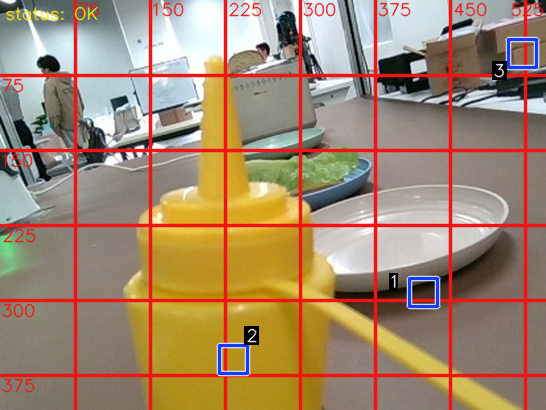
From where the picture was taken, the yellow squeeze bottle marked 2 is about 9 centimeters away.
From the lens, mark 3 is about 144 centimeters away.
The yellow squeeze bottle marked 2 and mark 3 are 160 centimeters apart.
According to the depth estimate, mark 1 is 36 centimeters from the camera.
